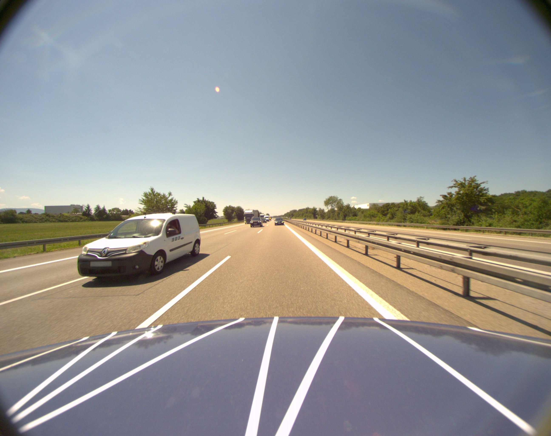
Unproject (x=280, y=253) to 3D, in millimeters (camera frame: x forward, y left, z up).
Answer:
(8901, -155, -1504)

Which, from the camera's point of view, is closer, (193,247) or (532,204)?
(193,247)

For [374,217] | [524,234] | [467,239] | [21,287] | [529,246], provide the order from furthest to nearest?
1. [374,217]
2. [524,234]
3. [467,239]
4. [529,246]
5. [21,287]

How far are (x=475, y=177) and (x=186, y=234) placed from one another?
116ft

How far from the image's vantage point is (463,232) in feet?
75.6

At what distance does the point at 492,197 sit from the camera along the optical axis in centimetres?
2343

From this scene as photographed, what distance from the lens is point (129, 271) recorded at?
482 centimetres

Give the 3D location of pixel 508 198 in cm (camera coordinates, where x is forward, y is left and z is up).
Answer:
(2204, -2645, 244)

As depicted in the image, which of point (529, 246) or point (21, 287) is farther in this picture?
point (529, 246)

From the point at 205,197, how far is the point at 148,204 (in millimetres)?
21688

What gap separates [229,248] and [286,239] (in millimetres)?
4693

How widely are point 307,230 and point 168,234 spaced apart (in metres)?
17.7

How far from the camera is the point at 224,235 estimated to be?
19356 millimetres

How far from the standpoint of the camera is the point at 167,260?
5990 millimetres

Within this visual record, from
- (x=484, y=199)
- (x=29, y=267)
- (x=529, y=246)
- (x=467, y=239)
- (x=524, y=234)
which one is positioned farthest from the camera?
(x=484, y=199)

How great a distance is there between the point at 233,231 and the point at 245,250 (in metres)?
14.4

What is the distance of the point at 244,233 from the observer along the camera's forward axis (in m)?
21.0

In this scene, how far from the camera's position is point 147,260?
5.15m

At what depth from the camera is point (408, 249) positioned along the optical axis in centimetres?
1010

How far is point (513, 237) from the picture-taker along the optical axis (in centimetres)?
1770

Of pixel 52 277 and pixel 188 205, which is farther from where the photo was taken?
pixel 188 205

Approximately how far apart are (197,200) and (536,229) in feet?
184

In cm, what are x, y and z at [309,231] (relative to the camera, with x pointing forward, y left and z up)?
(2038, -347, -125)
